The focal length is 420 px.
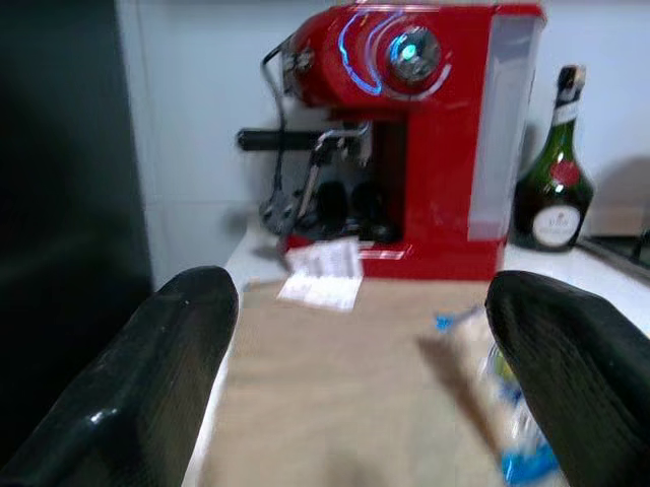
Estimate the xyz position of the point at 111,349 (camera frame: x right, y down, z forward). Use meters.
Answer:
(-0.034, 0.016, 0.065)

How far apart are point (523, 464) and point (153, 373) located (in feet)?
0.705

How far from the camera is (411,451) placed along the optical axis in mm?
221

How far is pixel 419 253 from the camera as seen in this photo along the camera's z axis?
0.456 meters

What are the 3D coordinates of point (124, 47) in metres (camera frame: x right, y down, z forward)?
(-0.301, -0.298, 0.612)

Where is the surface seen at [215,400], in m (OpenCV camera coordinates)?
(-0.072, 0.101, 0.268)

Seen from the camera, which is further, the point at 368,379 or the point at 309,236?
the point at 309,236

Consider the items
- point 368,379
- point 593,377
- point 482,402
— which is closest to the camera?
point 593,377

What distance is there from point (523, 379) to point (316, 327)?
282 millimetres

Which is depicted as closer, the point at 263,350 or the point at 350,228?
the point at 263,350

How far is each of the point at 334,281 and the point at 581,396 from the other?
14.69 inches

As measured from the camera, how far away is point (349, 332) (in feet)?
1.151

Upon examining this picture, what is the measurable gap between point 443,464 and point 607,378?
0.591 ft

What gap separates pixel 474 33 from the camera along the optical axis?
0.386 metres

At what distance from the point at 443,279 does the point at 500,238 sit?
3.06 inches

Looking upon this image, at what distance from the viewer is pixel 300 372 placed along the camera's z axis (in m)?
0.294

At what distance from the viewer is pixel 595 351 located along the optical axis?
6.4 centimetres

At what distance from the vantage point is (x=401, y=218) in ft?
1.504

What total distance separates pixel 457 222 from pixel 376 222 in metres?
0.092

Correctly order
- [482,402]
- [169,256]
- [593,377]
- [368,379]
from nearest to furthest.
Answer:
[593,377] < [482,402] < [368,379] < [169,256]

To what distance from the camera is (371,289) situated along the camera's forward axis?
43.7 cm

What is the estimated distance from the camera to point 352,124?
0.459 meters

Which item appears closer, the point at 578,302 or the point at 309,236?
the point at 578,302
